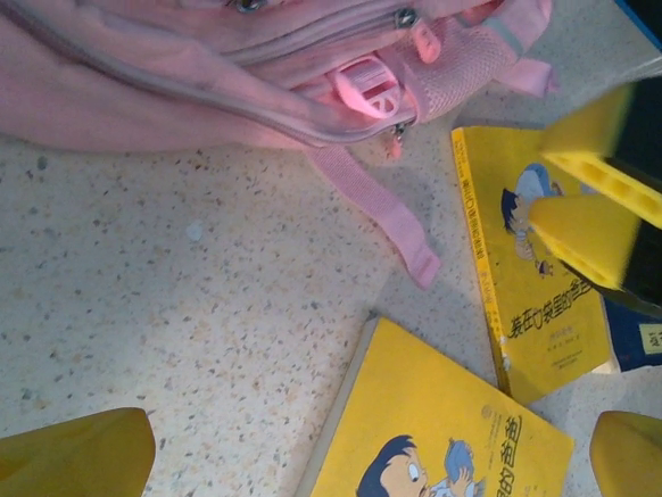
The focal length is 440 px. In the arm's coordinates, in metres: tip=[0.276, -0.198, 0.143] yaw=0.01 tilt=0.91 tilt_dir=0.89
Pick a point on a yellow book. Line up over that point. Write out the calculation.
Yellow book: at (438, 455)
Where the gripper would land: (181, 392)
Offset right in the image ≈ 0.147 m
Offset up in the image ≈ -0.042 m
Image right, in the arm's axes = (cos(yaw), sin(yaw)) = (cos(0.01), sin(0.01)) = (1.000, 0.010)
Image up, in the arm's axes = (-sin(yaw), cos(yaw)) = (-0.010, 1.000)
Move = offset right × image right + offset up × image up = 0.147 × (1.000, 0.010) + (-0.042) × (-0.010, 1.000) = (0.147, -0.041) m
Target = tip + move = (0.276, -0.198) + (0.147, -0.041) = (0.423, -0.239) m
Length of the move = √(0.147² + (-0.041)²) = 0.153 m
Lined up before the move (within 0.02 m)? 0.153 ≥ 0.02, so no
